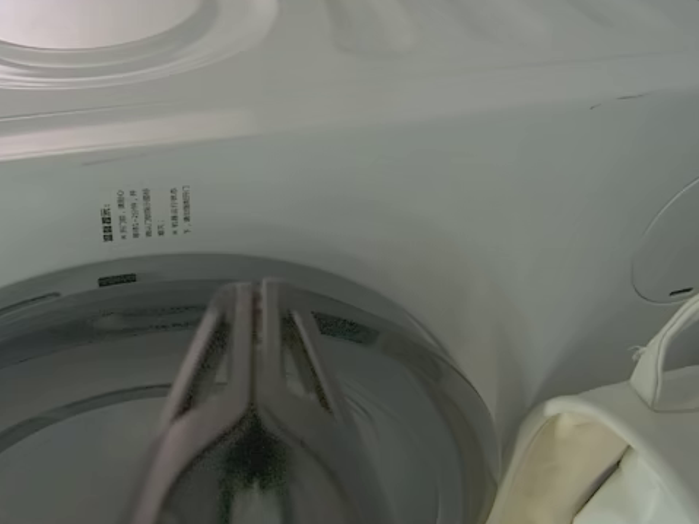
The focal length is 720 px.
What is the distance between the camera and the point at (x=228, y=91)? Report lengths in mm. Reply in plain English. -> The camera is separated from the point at (x=228, y=91) by 381 millimeters.
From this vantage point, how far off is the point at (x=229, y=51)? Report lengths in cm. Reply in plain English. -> The point at (x=229, y=51) lies at roughly 42.6 centimeters from the camera.
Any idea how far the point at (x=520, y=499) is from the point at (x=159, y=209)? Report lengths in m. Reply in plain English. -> Measured point to point, the point at (x=520, y=499) and the point at (x=159, y=209) are 0.391 meters apart.
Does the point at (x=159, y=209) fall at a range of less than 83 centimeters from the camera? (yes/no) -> yes
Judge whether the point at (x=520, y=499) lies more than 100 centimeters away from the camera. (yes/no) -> no
